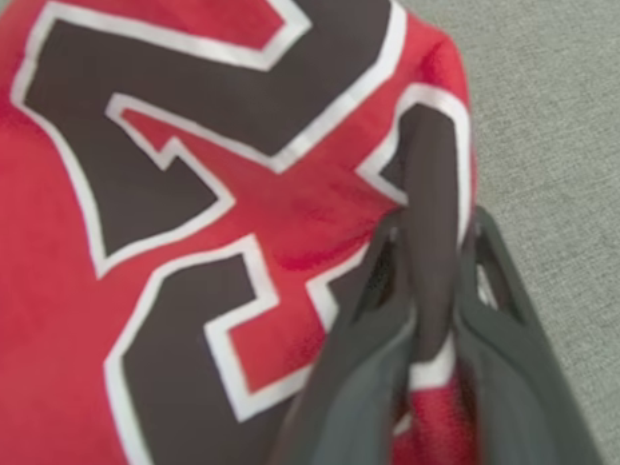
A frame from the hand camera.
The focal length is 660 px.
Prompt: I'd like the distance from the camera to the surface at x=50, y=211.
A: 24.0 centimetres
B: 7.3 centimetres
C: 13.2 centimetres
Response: C: 13.2 centimetres

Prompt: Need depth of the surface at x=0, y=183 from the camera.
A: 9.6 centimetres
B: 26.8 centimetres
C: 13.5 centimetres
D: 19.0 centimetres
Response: C: 13.5 centimetres

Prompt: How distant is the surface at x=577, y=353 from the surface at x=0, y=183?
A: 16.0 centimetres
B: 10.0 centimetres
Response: A: 16.0 centimetres

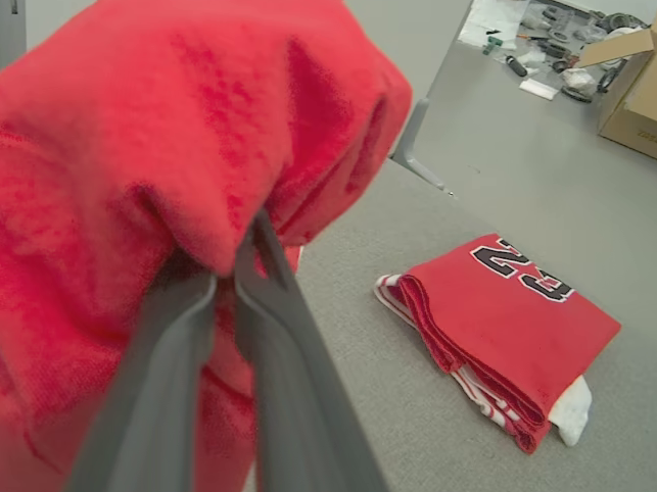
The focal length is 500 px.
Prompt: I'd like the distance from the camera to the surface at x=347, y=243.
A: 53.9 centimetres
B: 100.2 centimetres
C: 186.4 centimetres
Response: A: 53.9 centimetres

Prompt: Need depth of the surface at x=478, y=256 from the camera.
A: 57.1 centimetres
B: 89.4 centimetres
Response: A: 57.1 centimetres

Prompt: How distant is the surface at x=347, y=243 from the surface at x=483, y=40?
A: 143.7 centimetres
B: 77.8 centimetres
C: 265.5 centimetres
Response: C: 265.5 centimetres

